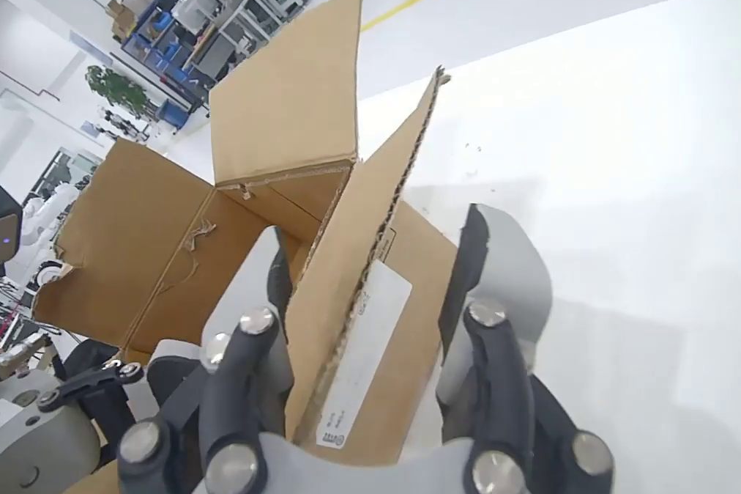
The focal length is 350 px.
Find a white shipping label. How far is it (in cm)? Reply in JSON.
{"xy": [384, 295], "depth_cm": 25.7}
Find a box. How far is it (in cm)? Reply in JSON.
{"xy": [154, 243], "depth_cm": 43.7}
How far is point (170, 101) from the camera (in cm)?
558.2
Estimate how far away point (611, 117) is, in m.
0.297
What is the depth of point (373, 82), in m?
2.087
